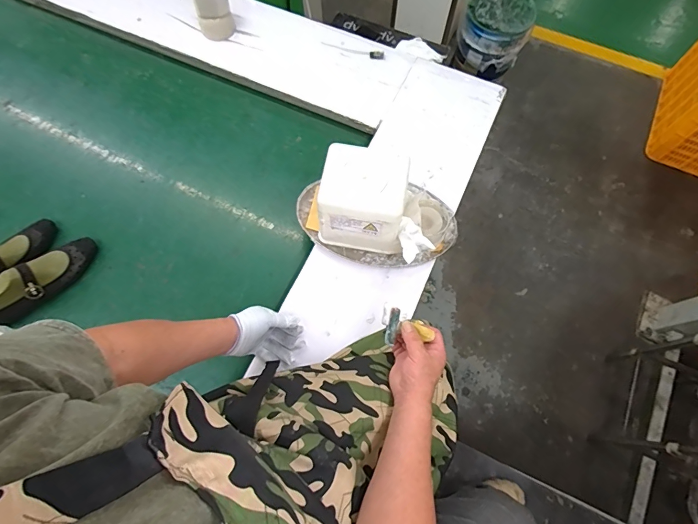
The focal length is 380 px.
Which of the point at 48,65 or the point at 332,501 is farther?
the point at 48,65

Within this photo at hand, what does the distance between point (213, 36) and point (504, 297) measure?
135.4 cm

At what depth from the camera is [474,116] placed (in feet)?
3.044

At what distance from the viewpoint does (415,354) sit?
0.577 metres

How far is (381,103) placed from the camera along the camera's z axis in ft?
3.095

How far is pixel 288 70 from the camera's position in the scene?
99.0 cm

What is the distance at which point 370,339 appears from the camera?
2.406 feet

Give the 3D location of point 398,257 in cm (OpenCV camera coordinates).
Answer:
(10.0, -0.8, 78.8)

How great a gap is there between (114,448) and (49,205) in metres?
0.908

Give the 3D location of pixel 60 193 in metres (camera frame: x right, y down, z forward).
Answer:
(-0.690, -0.164, 0.922)

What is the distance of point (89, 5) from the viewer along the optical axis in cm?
108.2

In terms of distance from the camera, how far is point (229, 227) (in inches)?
35.10

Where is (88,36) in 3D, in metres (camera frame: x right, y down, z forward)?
(-0.761, -0.658, 1.122)

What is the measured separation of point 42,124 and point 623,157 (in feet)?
7.342

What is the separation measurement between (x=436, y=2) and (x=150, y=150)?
142.4 cm

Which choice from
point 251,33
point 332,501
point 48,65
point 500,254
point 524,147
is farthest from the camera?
point 524,147

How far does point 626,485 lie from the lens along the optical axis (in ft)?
4.128

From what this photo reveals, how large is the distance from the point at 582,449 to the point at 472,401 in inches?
15.51

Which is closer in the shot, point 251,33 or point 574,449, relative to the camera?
point 251,33

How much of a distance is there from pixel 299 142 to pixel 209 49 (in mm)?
374

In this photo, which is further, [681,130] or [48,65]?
[681,130]

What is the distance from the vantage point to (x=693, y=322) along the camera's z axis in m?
1.327

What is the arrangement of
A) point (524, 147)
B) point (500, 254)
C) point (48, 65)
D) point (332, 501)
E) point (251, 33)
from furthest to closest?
point (524, 147)
point (500, 254)
point (48, 65)
point (251, 33)
point (332, 501)
